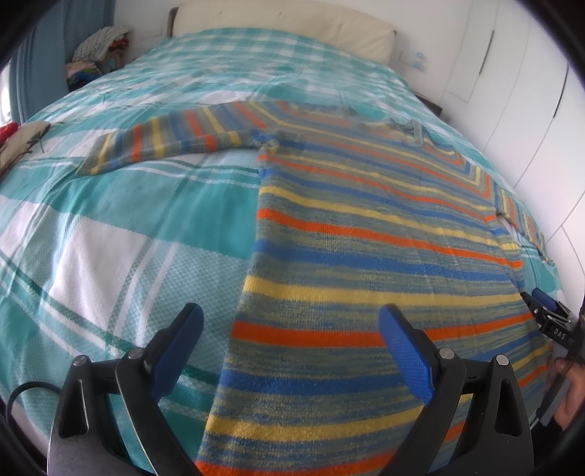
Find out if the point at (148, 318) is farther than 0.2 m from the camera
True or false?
False

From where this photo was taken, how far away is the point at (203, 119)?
0.252 m

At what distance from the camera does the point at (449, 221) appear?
0.200 m

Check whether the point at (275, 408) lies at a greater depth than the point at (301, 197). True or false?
False

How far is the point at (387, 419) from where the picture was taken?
0.087 m

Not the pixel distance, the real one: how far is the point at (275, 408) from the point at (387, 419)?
0.063 m

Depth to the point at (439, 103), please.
1.383 m

